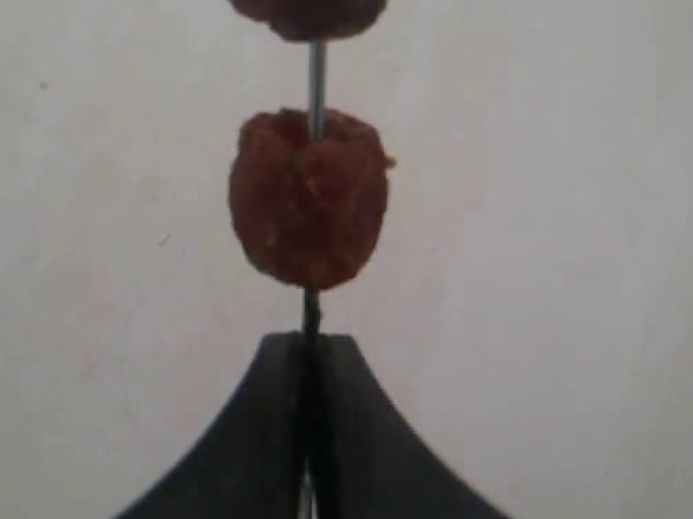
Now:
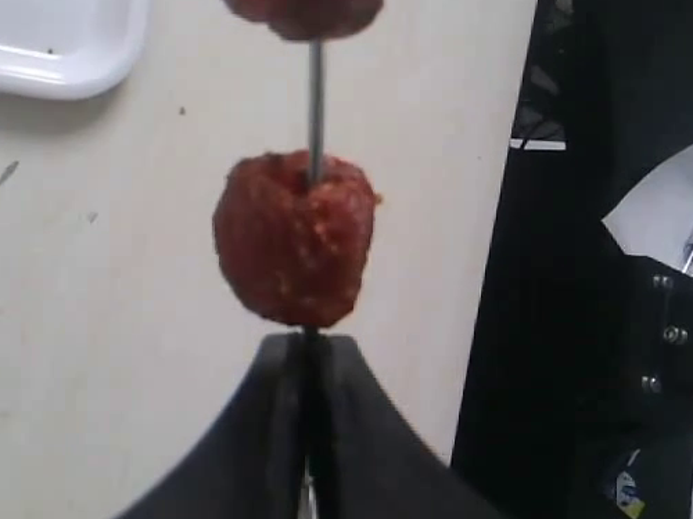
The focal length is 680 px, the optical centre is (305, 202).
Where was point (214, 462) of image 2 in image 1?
on the gripper
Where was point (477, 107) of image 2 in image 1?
out of view
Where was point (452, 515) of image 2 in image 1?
on the gripper
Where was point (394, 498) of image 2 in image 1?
on the gripper
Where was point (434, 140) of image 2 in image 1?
out of view
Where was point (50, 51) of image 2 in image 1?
out of view
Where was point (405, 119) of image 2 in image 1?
out of view
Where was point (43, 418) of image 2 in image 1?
[426, 78]
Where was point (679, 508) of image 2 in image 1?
out of view
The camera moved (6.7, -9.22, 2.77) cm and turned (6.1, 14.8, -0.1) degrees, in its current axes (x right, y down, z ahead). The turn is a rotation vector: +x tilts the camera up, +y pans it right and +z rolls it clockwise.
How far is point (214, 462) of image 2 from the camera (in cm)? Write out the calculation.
Match in image 1: it moves with the camera, so can't triangulate
Estimated depth ≈ 7.7 cm
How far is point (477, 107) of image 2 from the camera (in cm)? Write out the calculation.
Match in image 1: out of view, so can't triangulate
Estimated depth ≈ 34.3 cm
